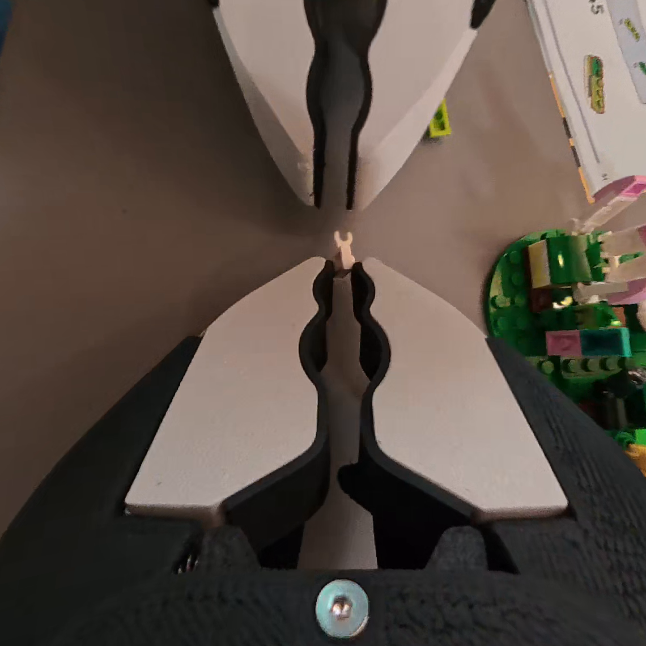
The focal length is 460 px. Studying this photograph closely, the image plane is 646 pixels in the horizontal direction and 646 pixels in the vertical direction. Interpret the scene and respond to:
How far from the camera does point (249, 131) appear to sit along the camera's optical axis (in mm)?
153

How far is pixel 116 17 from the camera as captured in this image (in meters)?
0.15

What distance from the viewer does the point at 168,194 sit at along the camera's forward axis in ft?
0.48

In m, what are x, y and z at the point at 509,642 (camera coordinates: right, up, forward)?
(0.020, -0.033, 0.049)

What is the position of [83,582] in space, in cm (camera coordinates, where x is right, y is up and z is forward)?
(-2.9, -3.1, 6.0)

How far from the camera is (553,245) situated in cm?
15.0

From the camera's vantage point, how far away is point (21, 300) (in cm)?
13.6

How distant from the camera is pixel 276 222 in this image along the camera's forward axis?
0.15 metres

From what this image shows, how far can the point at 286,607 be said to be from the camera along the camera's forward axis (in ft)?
0.17

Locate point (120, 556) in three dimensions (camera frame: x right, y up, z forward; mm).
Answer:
(-25, -29, 62)

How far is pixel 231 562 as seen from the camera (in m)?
0.06

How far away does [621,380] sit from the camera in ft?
0.46
